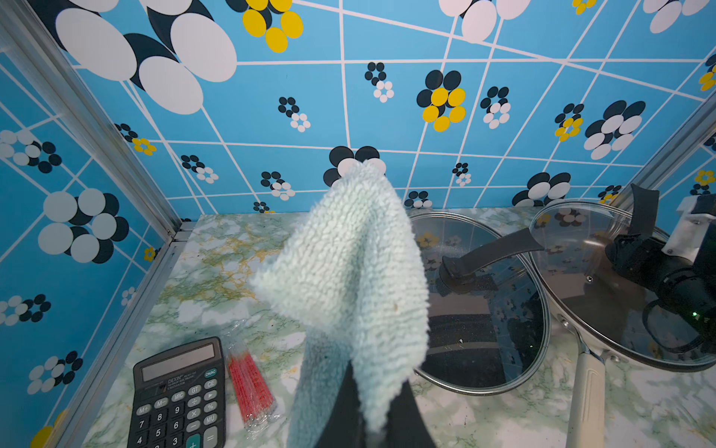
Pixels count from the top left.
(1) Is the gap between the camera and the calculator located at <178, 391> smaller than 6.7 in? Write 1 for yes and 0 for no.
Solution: 0
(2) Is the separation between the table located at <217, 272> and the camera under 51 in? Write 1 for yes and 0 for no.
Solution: 1
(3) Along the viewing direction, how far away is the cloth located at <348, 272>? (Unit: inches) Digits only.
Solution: 3.4
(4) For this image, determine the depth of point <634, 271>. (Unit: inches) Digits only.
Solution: 14.9
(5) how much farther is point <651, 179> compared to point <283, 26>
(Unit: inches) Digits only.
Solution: 9.6
